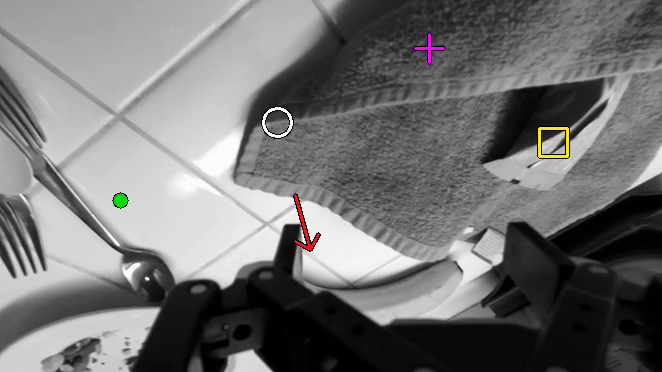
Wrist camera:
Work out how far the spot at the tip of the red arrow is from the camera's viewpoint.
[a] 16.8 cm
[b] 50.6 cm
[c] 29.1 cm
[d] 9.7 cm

[c]

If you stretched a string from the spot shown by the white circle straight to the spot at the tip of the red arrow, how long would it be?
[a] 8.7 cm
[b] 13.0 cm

[b]

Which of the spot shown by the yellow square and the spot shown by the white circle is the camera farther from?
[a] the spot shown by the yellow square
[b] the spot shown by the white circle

[a]

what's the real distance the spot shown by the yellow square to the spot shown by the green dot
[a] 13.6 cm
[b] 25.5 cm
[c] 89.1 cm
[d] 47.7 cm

[b]

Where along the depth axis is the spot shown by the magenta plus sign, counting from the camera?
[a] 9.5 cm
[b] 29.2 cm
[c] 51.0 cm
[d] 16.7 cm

[d]

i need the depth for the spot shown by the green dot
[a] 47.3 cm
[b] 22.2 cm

[b]

